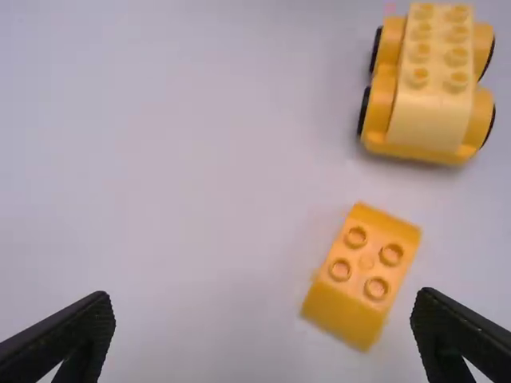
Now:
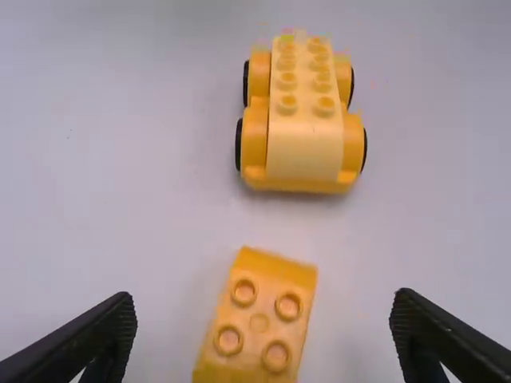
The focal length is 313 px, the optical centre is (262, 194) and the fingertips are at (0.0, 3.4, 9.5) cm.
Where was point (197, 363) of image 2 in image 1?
[314, 281]
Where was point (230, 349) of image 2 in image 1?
[340, 276]
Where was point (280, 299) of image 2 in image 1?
[386, 247]
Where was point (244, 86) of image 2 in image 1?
[373, 53]
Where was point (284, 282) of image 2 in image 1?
[391, 235]
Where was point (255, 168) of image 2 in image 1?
[376, 134]
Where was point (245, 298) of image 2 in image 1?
[356, 242]
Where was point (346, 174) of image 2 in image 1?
[465, 148]
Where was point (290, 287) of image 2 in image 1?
[395, 240]
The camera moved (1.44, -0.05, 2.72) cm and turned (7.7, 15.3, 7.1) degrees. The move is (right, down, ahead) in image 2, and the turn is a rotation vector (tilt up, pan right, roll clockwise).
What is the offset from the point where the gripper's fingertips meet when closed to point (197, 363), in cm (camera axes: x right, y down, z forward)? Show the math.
Match in image 1: (314, 281)
Lens distortion: small
Without the rotation = (314, 281) rotated by (-7.7, -15.3, -7.1) degrees = (244, 325)
Shift in x = 244 − 197 = 47 px
Pixels from centre = 244 − 262 = -18 px
Depth = (focal length × move right − pixels from centre × move ahead) ÷ shift = (313 × 1.44 − (-18) × 2.72) ÷ 47 = (450.72 − (-48.96)) ÷ 47 = 499.68 ÷ 47 = 10.6 cm
Right of the camera = (x − centre x) × depth ÷ focal length = (197 − 262) × 10.6 ÷ 313 = -2.2 cm
Down from the camera = (y − centre y) × depth ÷ focal length = (363 − 194) × 10.6 ÷ 313 = 5.7 cm
Offset = (right, down, depth) − fingertips = (-2.2, 5.7, 10.6) − (0.0, 3.4, 9.5) = (-2.2, 2.3, 1.1) cm
Between the fingers? no
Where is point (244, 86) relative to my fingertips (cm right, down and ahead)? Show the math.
Match in image 1: (373, 53)
Lens distortion: small
Without the rotation = (373, 53) rotated by (-7.7, -15.3, -7.1) degrees = (268, 100)
Shift in x = 268 − 244 = 24 px
Pixels from centre = 268 − 262 = 6 px
Depth = (focal length × move right − pixels from centre × move ahead) ÷ shift = (313 × 1.44 − 6 × 2.72) ÷ 24 = (450.72 − 16.32) ÷ 24 = 434.4 ÷ 24 = 18.1 cm
Right of the camera = (x − centre x) × depth ÷ focal length = (244 − 262) × 18.1 ÷ 313 = -1.0 cm
Down from the camera = (y − centre y) × depth ÷ focal length = (86 − 194) × 18.1 ÷ 313 = -6.2 cm
Offset = (right, down, depth) − fingertips = (-1.0, -6.2, 18.1) − (0.0, 3.4, 9.5) = (-1.0, -9.6, 8.6) cm
Between the fingers? no
